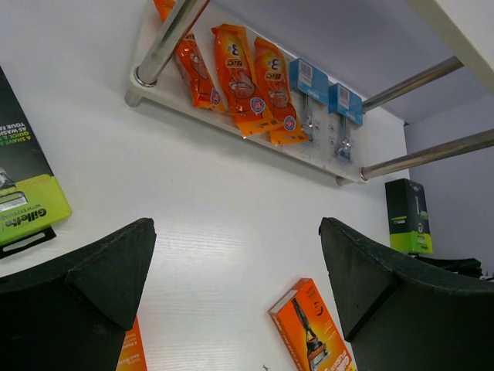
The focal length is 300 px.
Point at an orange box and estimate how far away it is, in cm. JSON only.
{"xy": [129, 355], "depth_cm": 34.0}
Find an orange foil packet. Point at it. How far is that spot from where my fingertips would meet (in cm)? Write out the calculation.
Where the fingertips would meet: pixel (237, 222), depth ~ 14.9 cm
Orange foil packet: pixel (270, 58), depth ~ 50.7 cm
Forward = object depth - fingertip depth = 50.7 - 14.9 = 35.8 cm
Right of the fingertips ~ 4.2 cm
Down from the fingertips ~ -23.7 cm
Distance = sqrt(forward**2 + right**2 + down**2) = sqrt(35.8**2 + 4.2**2 + (-23.7)**2) = 43.1 cm
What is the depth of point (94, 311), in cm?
9.2
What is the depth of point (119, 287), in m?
0.109
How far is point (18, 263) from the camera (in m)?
0.320
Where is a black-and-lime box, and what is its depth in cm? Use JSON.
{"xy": [33, 202], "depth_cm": 29.6}
